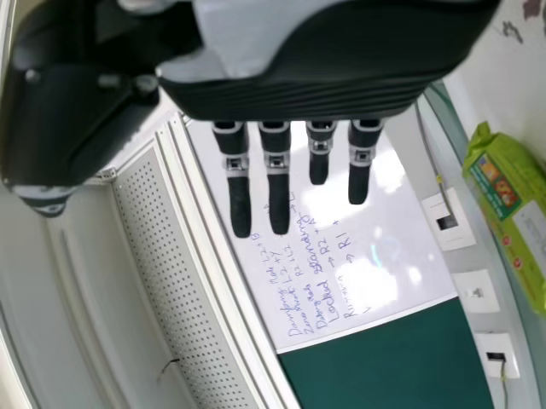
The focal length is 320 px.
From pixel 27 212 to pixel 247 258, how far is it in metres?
0.421

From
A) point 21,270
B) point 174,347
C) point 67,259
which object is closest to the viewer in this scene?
point 21,270

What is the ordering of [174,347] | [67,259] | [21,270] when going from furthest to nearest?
[174,347] → [67,259] → [21,270]

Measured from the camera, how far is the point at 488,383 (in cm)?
42.1

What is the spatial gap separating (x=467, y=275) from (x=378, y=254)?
0.467 feet

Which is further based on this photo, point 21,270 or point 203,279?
point 203,279

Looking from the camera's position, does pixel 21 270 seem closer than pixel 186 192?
Yes

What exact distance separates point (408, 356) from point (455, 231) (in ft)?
0.725

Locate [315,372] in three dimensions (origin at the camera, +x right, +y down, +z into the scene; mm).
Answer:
(32, 306, 517)

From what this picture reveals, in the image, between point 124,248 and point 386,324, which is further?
point 124,248

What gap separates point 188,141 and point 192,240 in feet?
0.625

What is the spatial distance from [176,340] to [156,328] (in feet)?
0.157

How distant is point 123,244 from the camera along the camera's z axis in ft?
2.054

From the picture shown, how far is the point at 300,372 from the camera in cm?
52.4

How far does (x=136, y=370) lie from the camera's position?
0.498 m

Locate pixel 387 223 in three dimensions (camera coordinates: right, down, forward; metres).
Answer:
(0.140, 0.037, 0.483)

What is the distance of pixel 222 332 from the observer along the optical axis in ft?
1.852

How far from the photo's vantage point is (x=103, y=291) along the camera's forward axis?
20.77 inches

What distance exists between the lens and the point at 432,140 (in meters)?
0.420

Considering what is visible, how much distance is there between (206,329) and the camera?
57.4cm

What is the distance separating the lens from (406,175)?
18.19 inches

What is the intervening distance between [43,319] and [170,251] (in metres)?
0.274

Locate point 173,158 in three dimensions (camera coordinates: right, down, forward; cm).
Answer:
(-24.3, -8.0, 59.8)
